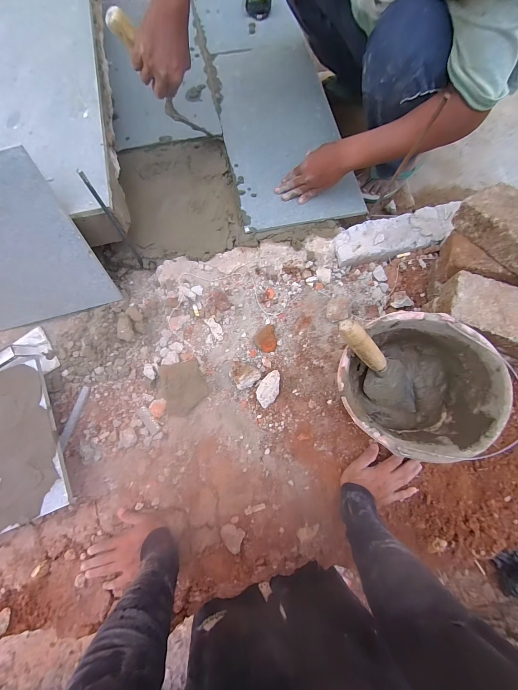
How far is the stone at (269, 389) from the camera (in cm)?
61.6
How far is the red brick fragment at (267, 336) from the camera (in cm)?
64.0
